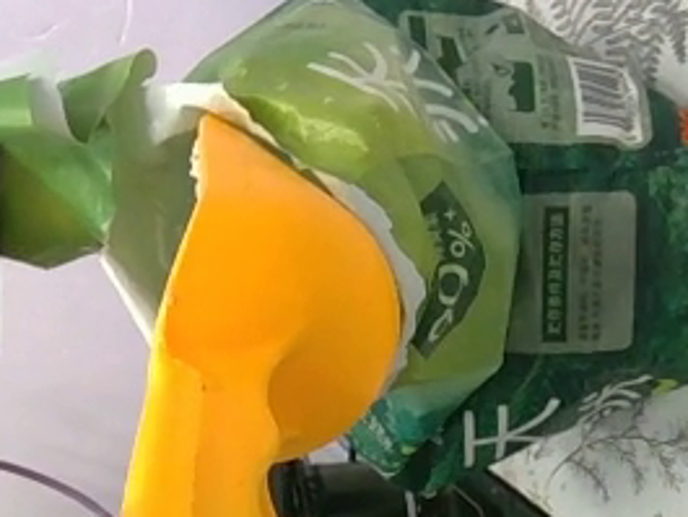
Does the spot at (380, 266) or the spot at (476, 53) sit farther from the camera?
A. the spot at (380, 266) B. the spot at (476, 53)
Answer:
B
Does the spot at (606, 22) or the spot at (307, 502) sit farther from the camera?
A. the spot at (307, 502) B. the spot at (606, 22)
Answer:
A
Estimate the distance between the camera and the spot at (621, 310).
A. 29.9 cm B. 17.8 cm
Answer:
A
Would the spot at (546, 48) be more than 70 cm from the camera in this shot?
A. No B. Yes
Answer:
A
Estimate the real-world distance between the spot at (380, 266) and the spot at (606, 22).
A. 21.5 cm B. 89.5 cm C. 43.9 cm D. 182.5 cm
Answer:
A
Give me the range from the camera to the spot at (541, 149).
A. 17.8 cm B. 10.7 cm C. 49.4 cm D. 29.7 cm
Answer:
D
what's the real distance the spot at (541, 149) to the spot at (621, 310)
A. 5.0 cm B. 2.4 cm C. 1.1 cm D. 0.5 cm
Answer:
A
